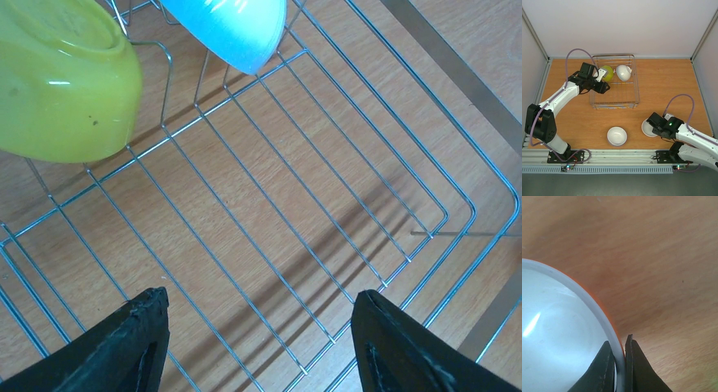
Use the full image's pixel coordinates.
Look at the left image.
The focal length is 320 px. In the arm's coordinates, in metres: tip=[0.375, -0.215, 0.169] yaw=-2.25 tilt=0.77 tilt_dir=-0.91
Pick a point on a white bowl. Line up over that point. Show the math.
White bowl: at (228, 28)
Where the gripper would land: (216, 295)
Offset right in the picture ≈ -0.009 m (measured in the arm's xy plane; from this camera angle, the point appears right of the landing spot)
Offset up in the picture ≈ 0.152 m
Picture right, in the arm's axes = (cos(yaw), sin(yaw)) = (cos(-2.25), sin(-2.25)) = (-0.628, -0.778)
Picture up, in the arm's axes = (-sin(yaw), cos(yaw)) = (0.778, -0.628)
Move = offset right × picture right + offset up × picture up = -0.009 × (-0.628, -0.778) + 0.152 × (0.778, -0.628) = (0.124, -0.088) m
Goal = tip + move = (0.375, -0.215) + (0.124, -0.088) = (0.499, -0.303) m
Distance to move = √(0.124² + (-0.088)²) = 0.152 m
Lined up already (within 0.02 m)? 0.152 ≥ 0.02, so no
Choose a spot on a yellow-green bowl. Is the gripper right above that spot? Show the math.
Yellow-green bowl: at (61, 81)
Where the gripper would land: (216, 295)
Offset right in the picture ≈ -0.086 m
Offset up in the picture ≈ 0.096 m
Picture right, in the arm's axes = (cos(yaw), sin(yaw)) = (cos(-2.25), sin(-2.25)) = (-0.628, -0.778)
Picture up, in the arm's axes = (-sin(yaw), cos(yaw)) = (0.778, -0.628)
Move = offset right × picture right + offset up × picture up = -0.086 × (-0.628, -0.778) + 0.096 × (0.778, -0.628) = (0.129, 0.007) m
Goal = tip + move = (0.375, -0.215) + (0.129, 0.007) = (0.504, -0.208) m
Distance to move = √(0.129² + 0.007²) = 0.129 m
Lined up (within 0.02 m)? 0.129 ≥ 0.02, so no
